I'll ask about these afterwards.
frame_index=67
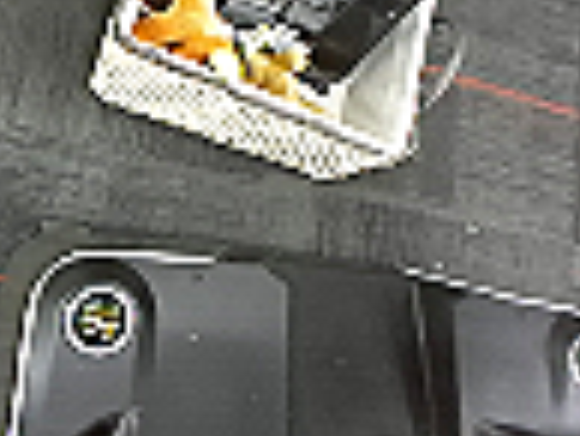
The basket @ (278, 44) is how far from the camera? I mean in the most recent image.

744 mm

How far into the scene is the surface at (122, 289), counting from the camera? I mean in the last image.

422 mm

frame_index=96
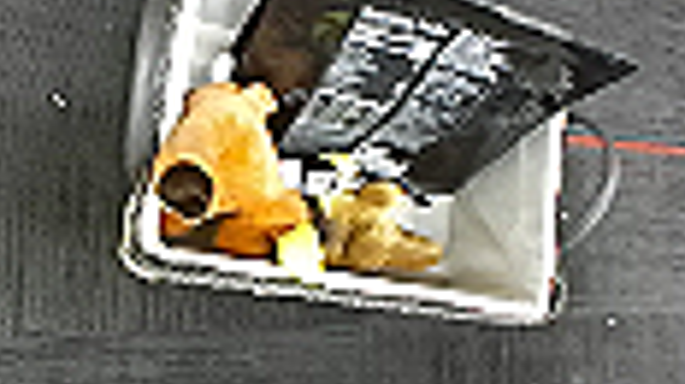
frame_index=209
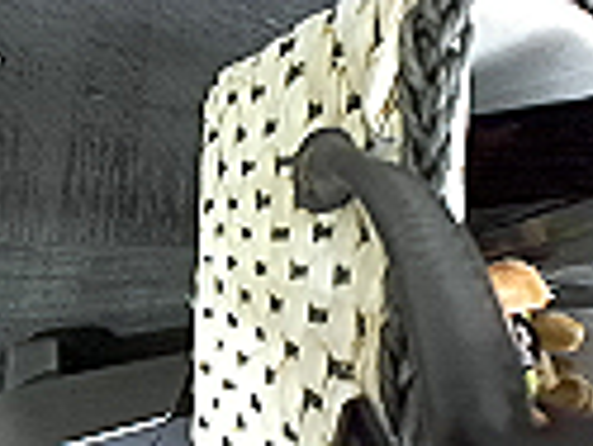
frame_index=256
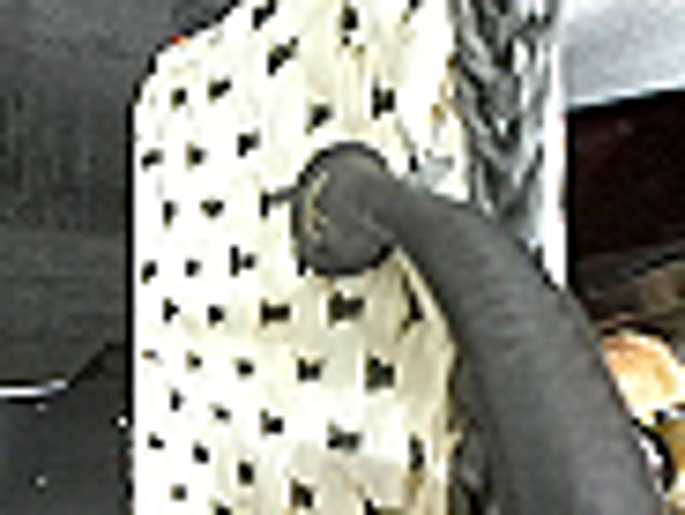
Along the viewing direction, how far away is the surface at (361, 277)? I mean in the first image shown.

605 mm

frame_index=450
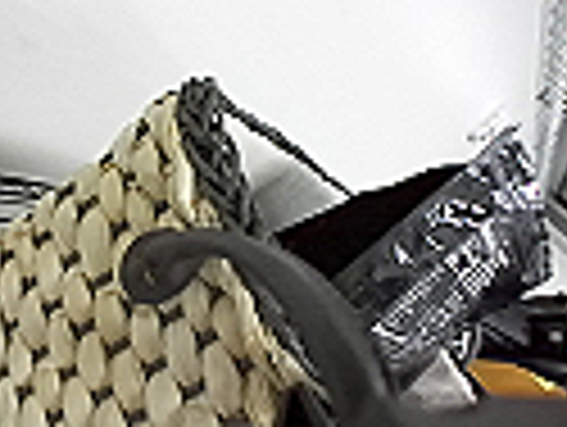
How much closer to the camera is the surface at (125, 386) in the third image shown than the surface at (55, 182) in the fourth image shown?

311 mm

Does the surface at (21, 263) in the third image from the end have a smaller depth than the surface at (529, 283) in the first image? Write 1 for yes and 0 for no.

1

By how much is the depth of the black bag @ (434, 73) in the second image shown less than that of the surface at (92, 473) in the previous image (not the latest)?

87 mm

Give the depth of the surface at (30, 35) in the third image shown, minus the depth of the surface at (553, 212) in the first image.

-528 mm

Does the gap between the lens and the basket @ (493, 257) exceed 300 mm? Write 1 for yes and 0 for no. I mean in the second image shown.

1

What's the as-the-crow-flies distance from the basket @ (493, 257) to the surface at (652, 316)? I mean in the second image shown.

416 mm

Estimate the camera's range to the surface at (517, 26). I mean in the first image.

1076 mm

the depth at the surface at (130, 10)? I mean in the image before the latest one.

818 mm

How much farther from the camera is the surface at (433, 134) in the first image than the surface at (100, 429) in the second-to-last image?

433 mm

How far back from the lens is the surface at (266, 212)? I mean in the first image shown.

796 mm

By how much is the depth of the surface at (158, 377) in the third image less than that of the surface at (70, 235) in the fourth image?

294 mm

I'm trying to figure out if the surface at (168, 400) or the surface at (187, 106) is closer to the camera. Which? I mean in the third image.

The surface at (168, 400)

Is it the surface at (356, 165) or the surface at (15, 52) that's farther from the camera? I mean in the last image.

The surface at (356, 165)

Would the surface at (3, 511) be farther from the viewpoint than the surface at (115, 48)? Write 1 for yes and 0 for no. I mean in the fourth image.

0

